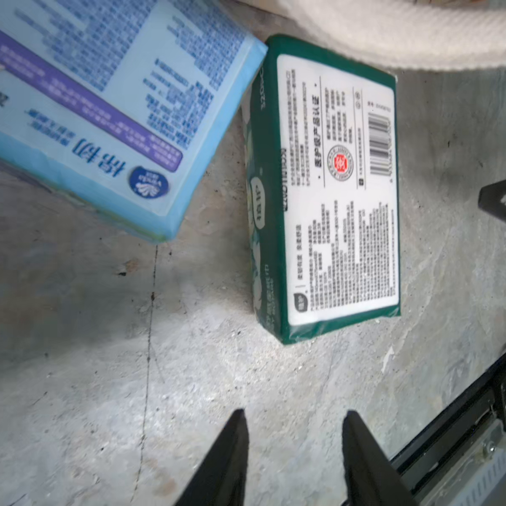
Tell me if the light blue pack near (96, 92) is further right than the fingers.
No.

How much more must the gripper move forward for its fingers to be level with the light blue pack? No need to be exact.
5 cm.

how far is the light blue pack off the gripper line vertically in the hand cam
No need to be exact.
Up 9 cm.

